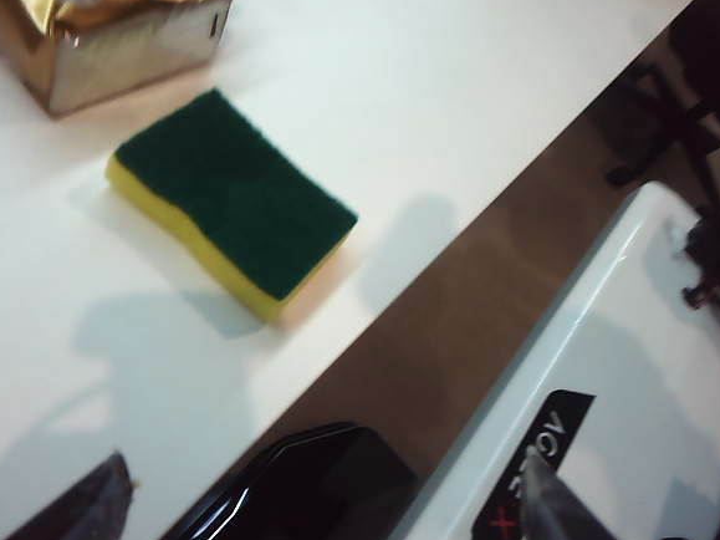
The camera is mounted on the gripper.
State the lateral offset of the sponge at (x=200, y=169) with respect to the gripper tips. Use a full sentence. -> Centering the tool tip on the sponge at (x=200, y=169) calls for a sideways translation of 3.1 inches left.
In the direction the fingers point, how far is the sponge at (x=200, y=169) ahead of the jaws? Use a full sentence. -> Along the gripper's pointing direction, the sponge at (x=200, y=169) lies ahead of the fingertips by 7.5 inches.
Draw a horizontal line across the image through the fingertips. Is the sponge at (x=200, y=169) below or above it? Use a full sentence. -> The sponge at (x=200, y=169) appears above the fingertips in the image.
